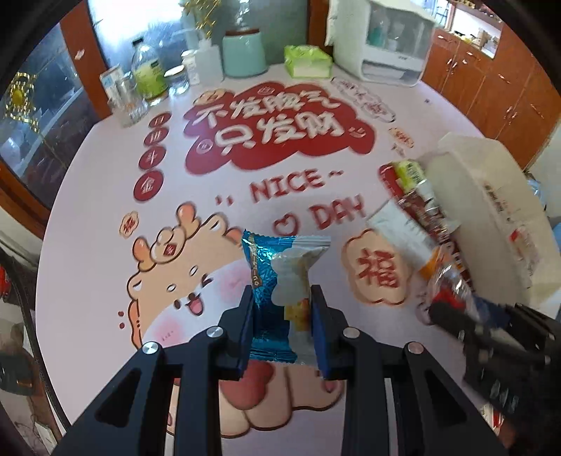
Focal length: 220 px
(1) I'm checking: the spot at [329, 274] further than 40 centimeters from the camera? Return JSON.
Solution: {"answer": false}
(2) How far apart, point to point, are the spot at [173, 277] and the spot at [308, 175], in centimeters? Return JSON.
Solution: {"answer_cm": 20.5}
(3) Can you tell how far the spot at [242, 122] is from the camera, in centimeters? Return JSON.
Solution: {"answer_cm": 33.0}
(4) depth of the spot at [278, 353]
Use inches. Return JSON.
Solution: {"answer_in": 4.1}
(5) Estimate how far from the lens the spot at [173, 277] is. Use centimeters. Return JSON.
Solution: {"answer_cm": 21.3}
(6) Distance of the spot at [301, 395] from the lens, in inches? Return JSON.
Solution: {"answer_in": 6.3}
